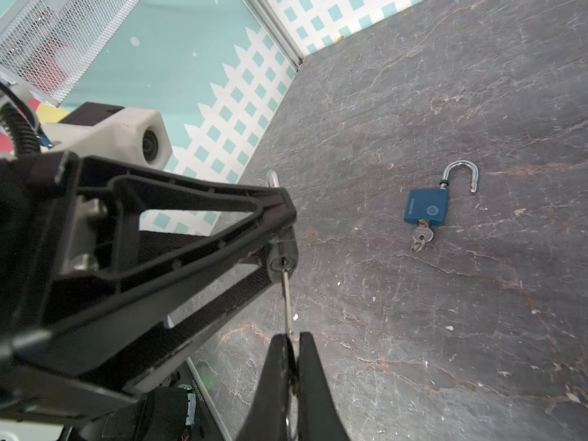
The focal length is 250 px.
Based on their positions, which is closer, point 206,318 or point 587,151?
point 206,318

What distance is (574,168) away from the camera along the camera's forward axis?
0.203 meters

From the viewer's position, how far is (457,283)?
0.223m

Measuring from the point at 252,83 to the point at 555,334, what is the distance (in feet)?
2.382

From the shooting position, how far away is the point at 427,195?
0.261 m

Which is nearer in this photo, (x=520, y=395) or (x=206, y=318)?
(x=206, y=318)

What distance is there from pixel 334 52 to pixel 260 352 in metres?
0.603

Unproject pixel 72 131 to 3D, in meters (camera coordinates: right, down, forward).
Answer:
(-0.114, -0.043, 0.125)

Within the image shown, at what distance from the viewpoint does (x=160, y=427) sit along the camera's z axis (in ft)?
1.001

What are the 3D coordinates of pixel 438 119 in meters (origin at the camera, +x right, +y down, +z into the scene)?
(0.183, -0.120, 0.307)

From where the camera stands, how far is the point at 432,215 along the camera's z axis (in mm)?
249

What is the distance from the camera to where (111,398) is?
0.286ft

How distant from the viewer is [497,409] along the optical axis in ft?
0.584

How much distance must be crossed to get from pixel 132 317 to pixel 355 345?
0.786 feet

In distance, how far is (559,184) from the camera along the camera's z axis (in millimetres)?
205

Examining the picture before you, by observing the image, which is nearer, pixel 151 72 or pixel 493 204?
pixel 493 204

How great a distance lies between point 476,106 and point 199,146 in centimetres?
56.2

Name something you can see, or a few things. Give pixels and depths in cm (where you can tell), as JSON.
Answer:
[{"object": "blue padlock", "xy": [426, 207], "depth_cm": 25.7}, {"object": "keyhole", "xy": [282, 262], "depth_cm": 11.0}, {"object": "silver key", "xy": [287, 301]}, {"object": "ring", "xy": [417, 248]}]
